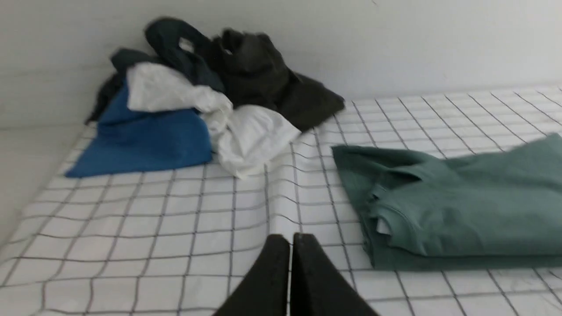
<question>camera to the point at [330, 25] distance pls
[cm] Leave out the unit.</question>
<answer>75.0</answer>
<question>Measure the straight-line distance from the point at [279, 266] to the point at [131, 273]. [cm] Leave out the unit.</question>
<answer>40.0</answer>
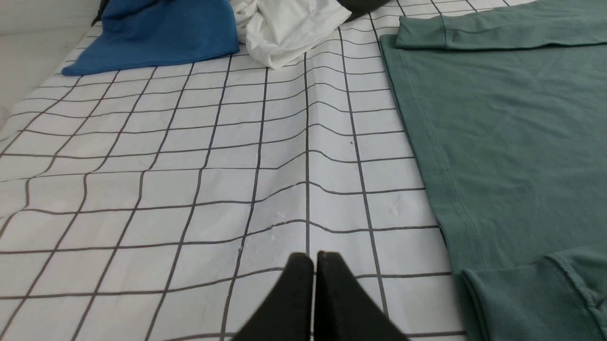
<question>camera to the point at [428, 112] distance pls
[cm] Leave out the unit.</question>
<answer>40.4</answer>
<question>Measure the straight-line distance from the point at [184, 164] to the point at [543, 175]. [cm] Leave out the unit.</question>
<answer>29.2</answer>
